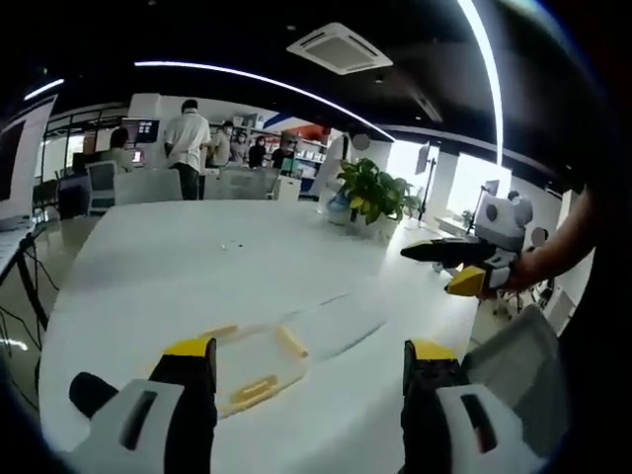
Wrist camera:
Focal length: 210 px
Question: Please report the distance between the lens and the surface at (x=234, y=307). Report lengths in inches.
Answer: I'd estimate 13.1 in.

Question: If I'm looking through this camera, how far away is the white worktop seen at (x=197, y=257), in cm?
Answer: About 45.8 cm from the camera.

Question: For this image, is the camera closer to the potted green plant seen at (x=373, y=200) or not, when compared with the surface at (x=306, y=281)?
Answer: No.

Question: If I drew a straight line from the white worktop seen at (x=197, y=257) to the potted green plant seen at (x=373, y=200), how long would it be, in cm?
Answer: Looks like 66.4 cm.

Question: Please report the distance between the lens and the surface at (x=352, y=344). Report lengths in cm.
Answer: Estimated at 30.8 cm.

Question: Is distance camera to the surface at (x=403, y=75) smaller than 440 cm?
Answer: Yes.

